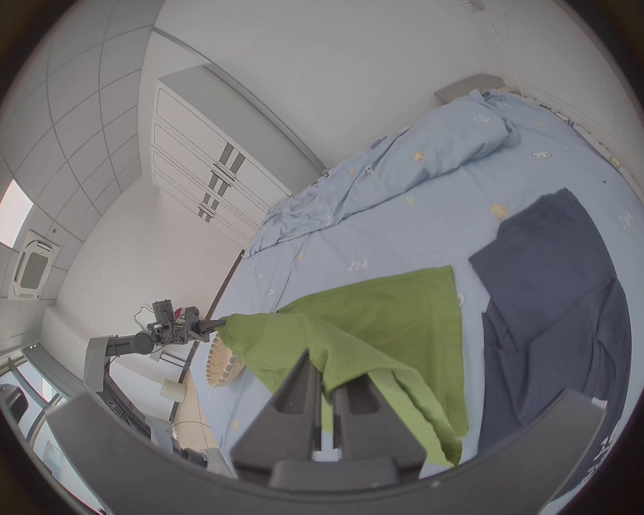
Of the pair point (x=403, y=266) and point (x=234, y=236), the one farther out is point (x=234, y=236).
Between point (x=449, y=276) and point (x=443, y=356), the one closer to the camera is point (x=443, y=356).
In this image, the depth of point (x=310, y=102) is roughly 108.3 centimeters.
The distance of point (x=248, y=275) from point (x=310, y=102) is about 139.1 centimeters.
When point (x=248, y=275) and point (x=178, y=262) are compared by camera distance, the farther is point (x=178, y=262).
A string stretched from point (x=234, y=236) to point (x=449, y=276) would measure 250.7 centimeters.
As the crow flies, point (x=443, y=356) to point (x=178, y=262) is 341.2 centimeters.
